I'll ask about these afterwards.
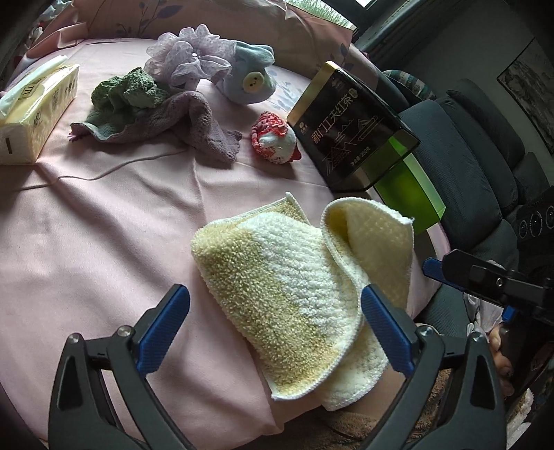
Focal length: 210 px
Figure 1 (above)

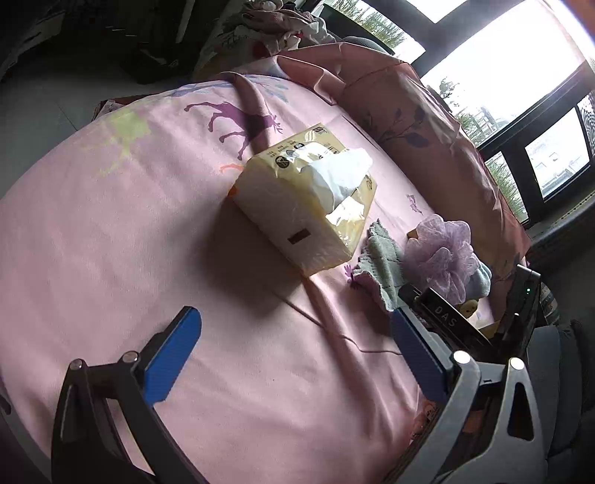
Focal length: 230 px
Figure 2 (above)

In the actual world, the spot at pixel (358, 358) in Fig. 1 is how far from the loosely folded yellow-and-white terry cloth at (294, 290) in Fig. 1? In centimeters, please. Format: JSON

{"result_cm": 6.7}

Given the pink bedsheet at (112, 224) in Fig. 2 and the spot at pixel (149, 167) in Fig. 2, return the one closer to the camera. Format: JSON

{"result": "pink bedsheet at (112, 224) in Fig. 2"}

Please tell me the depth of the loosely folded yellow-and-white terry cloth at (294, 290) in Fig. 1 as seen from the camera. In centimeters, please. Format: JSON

{"result_cm": 12.6}

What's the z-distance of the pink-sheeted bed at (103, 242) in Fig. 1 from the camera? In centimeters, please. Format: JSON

{"result_cm": 10.7}

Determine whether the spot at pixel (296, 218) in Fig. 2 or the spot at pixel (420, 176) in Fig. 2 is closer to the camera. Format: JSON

{"result": "spot at pixel (296, 218) in Fig. 2"}

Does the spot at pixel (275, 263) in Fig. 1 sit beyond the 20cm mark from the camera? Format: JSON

{"result": false}

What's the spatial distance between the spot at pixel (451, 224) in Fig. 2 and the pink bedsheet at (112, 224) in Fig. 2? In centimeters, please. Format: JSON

{"result_cm": 35.1}

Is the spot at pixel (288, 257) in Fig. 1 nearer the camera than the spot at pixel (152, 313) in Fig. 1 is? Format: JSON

{"result": false}

